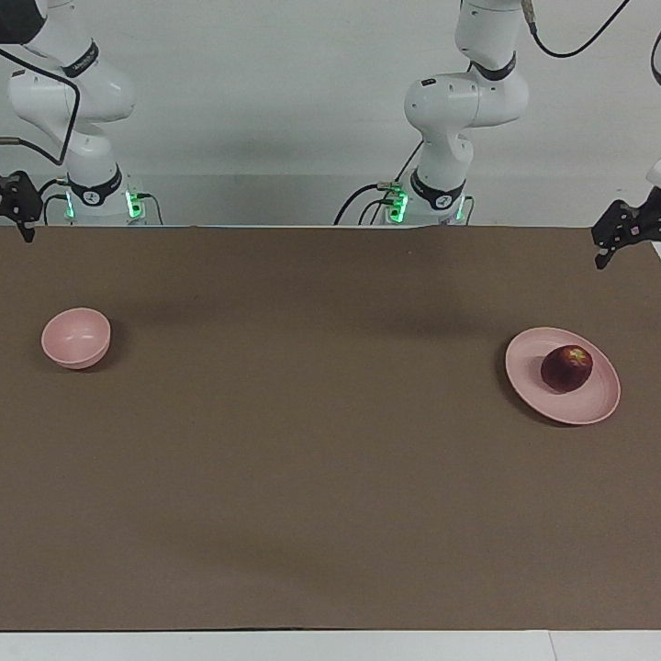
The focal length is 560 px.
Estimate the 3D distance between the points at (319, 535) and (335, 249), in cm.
60.6
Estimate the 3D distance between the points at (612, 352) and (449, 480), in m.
0.436
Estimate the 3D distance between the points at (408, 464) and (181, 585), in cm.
40.2
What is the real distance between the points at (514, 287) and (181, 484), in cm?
76.2
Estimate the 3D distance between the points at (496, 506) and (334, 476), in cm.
25.4
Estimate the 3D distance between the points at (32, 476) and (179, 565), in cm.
27.9
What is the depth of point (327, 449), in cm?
93.7
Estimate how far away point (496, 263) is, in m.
1.175
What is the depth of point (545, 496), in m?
0.890
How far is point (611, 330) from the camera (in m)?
1.085
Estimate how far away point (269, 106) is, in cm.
171.6
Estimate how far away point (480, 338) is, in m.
1.066
